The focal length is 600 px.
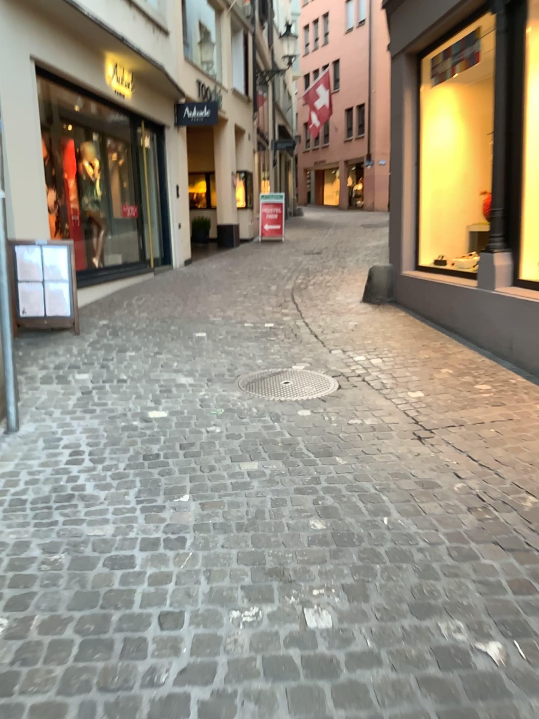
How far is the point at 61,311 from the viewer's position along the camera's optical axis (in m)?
4.76

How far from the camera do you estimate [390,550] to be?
2.17 metres

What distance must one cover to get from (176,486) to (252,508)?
386 mm

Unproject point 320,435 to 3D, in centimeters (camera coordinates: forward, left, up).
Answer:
(325, -28, -45)

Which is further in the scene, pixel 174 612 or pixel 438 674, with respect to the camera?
pixel 174 612

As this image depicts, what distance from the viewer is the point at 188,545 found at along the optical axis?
219cm

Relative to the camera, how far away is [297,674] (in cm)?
160

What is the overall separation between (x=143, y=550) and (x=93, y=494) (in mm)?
514

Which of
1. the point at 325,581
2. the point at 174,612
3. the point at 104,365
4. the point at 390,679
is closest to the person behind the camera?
the point at 390,679

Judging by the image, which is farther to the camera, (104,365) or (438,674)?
(104,365)

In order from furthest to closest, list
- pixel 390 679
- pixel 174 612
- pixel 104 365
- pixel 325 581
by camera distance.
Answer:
pixel 104 365
pixel 325 581
pixel 174 612
pixel 390 679

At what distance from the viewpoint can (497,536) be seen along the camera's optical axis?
2287 millimetres

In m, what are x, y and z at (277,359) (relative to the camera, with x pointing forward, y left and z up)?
(4.68, -0.07, -0.06)

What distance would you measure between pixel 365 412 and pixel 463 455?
72 centimetres

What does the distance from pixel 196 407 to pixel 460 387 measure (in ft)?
5.81

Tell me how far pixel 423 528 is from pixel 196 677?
1.10 meters

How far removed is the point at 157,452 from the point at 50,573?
101 cm

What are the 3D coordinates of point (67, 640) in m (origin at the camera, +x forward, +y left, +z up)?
(1.72, 0.57, -0.82)

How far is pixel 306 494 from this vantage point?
2590mm

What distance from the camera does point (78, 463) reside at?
285 cm

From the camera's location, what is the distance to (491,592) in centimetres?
195

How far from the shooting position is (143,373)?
4238 millimetres

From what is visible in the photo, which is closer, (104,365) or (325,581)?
(325,581)
